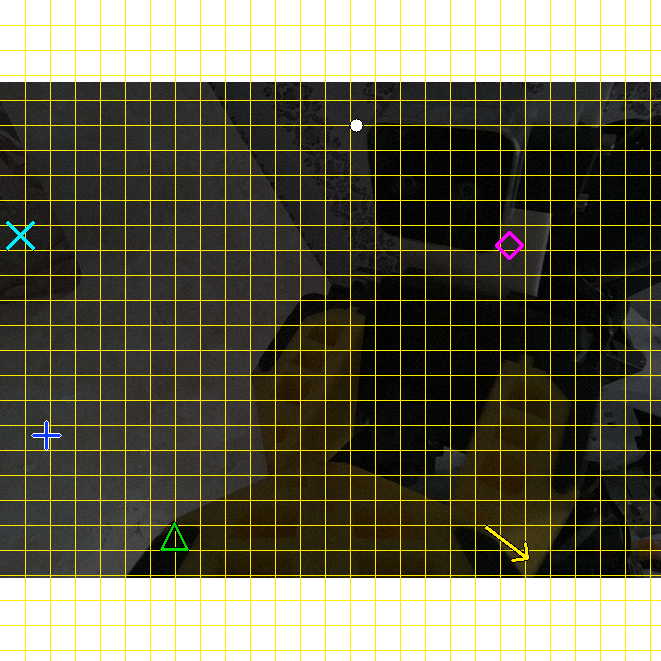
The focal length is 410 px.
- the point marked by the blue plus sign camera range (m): 0.28
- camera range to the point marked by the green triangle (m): 0.06
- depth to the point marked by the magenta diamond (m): 0.14
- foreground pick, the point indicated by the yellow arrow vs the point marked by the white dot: point indicated by the yellow arrow
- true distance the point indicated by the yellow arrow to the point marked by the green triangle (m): 0.09
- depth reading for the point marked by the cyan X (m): 0.23
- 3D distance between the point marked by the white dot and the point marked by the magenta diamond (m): 0.56
